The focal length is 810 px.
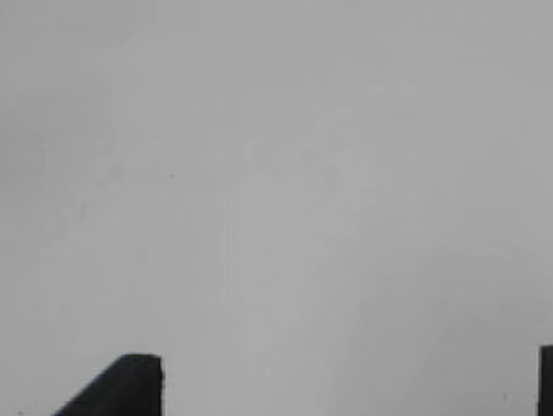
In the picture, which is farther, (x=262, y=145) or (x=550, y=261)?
(x=262, y=145)

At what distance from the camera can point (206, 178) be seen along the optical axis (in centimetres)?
44.6

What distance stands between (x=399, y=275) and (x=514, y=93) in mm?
145

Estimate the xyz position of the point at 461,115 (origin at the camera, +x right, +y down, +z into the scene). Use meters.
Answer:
(0.106, -0.054, 0.462)

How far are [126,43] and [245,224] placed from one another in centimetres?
15.8

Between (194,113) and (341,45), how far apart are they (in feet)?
0.33

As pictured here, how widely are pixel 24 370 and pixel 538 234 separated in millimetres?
258

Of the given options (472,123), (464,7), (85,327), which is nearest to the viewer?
(85,327)

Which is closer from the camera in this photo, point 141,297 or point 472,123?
point 141,297

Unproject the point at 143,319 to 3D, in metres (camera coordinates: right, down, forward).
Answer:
(-0.063, 0.053, 0.397)

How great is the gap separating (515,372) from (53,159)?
270mm

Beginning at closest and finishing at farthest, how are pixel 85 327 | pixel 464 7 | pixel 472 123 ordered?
pixel 85 327 → pixel 472 123 → pixel 464 7

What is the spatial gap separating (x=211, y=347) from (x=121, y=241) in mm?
79

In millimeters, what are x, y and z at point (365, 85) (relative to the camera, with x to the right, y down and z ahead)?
(52, -72, 480)

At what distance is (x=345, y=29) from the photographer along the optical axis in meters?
0.51

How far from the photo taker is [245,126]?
0.47m

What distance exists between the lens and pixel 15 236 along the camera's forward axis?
0.43 m

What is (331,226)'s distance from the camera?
0.42 m

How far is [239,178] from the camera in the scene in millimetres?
445

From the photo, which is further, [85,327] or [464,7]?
[464,7]

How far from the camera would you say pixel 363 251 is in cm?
41.1

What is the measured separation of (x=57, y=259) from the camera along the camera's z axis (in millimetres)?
421

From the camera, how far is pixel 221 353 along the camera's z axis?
0.38 meters
